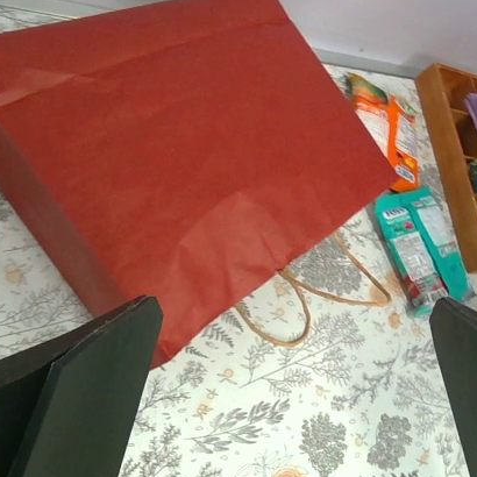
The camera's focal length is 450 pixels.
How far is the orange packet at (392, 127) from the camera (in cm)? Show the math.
True span ≈ 16.0 cm
Opposite edges: (373, 85), (418, 184)
Span in the image = √((418 - 373)² + (184 - 85)²) = 109 px
Depth = focal length × true span / span in the image = 450 × 16.0 / 109 = 66.1 cm
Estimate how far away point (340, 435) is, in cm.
48.9
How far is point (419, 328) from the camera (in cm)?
59.7
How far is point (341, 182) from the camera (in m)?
0.44
